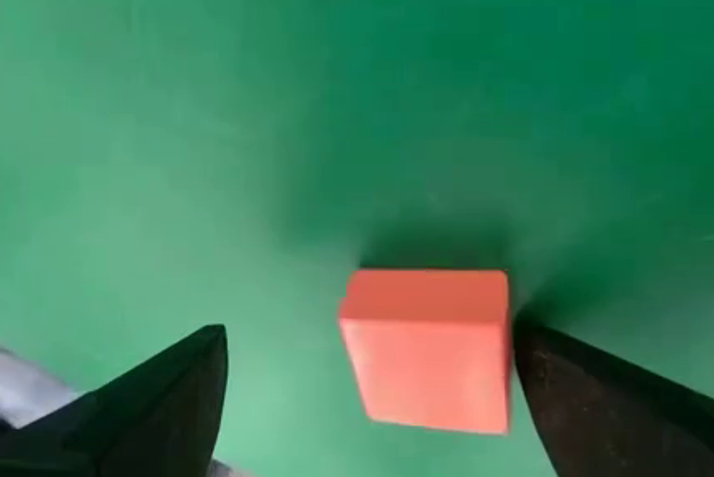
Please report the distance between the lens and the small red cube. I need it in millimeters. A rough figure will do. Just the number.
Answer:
99
